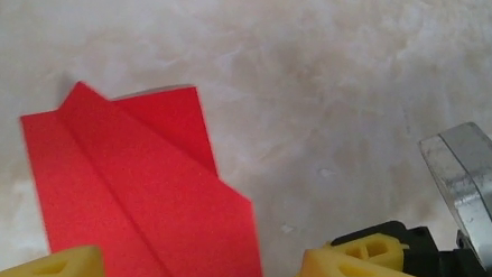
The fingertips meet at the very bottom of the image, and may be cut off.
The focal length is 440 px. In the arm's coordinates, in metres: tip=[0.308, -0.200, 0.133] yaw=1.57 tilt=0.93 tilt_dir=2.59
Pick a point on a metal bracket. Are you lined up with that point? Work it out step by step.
Metal bracket: pixel (475, 173)
Where the gripper would land if lowered straight down: (39, 255)
Gap right in the image ~ 0.107 m
Gap up in the image ~ 0.029 m
Image right, in the arm's axes = (cos(yaw), sin(yaw)) = (cos(1.57), sin(1.57)) = (0.001, 1.000)
Image up, in the arm's axes = (-sin(yaw), cos(yaw)) = (-1.000, 0.001)
Move = gap right * image right + gap up * image up = 0.107 * (0.001, 1.000) + 0.029 * (-1.000, 0.001) = (-0.029, 0.107) m
Goal = tip + move = (0.308, -0.200) + (-0.029, 0.107) = (0.279, -0.093) m
Distance to move = sqrt((-0.029)**2 + 0.107**2) = 0.111 m
Lined up (within 0.02 m)? 0.111 >= 0.02, so no
